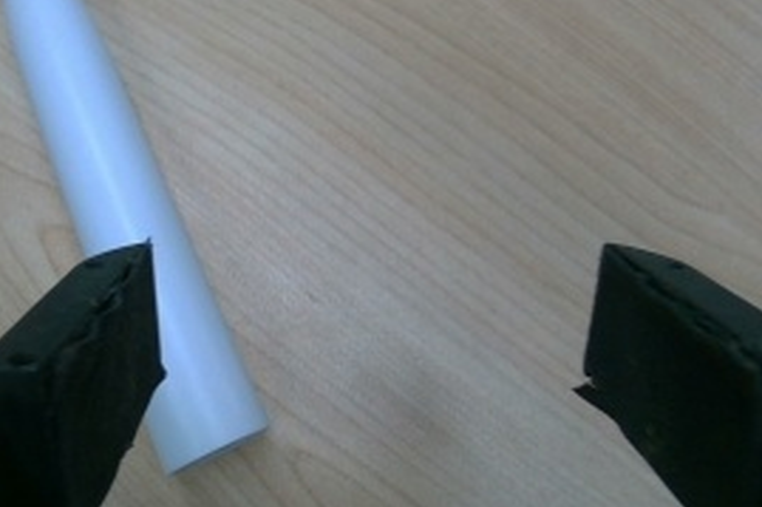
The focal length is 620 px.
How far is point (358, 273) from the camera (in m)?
0.167
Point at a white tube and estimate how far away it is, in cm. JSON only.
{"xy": [205, 412], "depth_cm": 13.0}
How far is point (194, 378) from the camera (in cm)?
13.4
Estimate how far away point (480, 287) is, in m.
0.168
